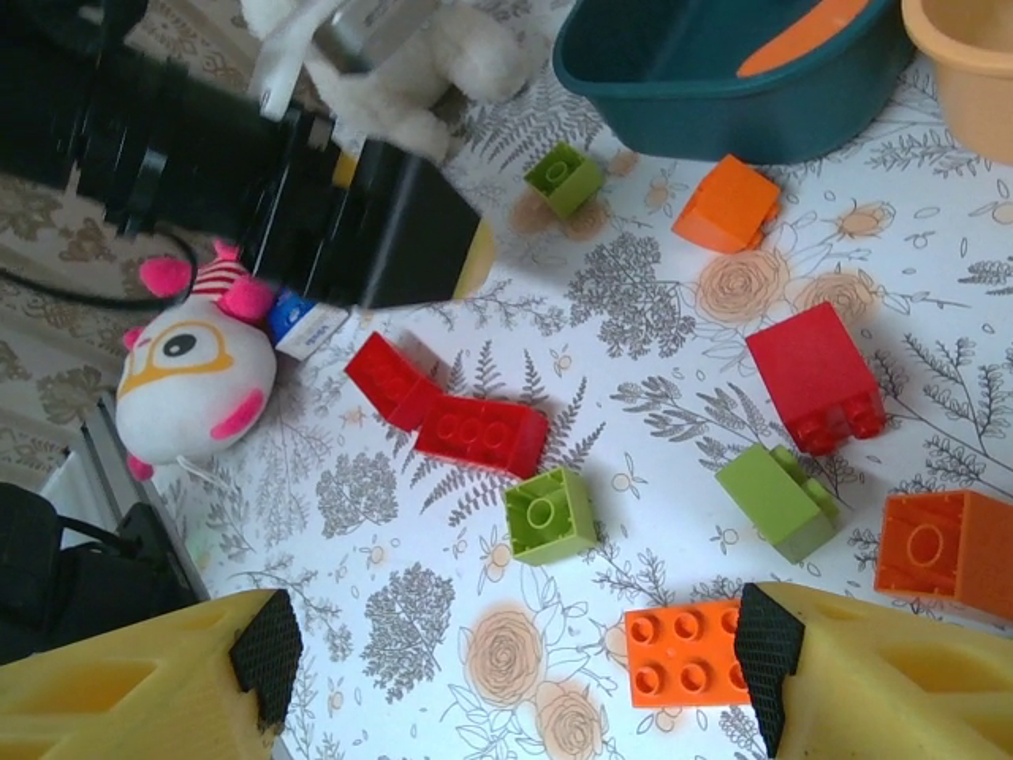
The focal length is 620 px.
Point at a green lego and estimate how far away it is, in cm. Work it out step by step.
Pixel: (789, 507)
Edges: (745, 452), (821, 545)
Span in the image = √((821 − 745)² + (545 − 452)²) = 120 px
Real span ≈ 4.0 cm
Depth = focal length × real span ÷ span in the image = 620 × 4.0 ÷ 120 = 20.7 cm
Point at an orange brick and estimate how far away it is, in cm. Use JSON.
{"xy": [681, 648], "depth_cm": 20.9}
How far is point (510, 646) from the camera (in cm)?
26.6
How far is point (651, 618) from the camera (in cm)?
21.9
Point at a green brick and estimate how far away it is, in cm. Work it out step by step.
Pixel: (564, 178)
Edges: (544, 198), (587, 158)
Span in the image = √((587 − 544)² + (198 − 158)²) = 59 px
Real span ≈ 3.3 cm
Depth = focal length × real span ÷ span in the image = 620 × 3.3 ÷ 59 = 34.7 cm
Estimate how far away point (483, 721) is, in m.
0.258
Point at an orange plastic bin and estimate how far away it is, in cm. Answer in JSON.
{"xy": [983, 86], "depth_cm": 19.8}
